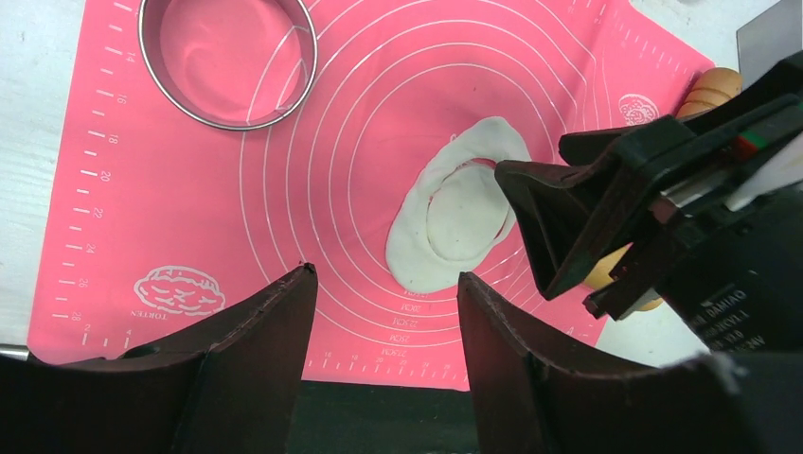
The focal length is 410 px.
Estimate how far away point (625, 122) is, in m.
0.30
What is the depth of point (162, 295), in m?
0.23
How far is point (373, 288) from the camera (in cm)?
27.0
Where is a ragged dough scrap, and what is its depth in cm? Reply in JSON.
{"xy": [455, 218], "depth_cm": 27.0}
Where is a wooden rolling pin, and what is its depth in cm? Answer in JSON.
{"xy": [718, 85], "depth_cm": 29.3}
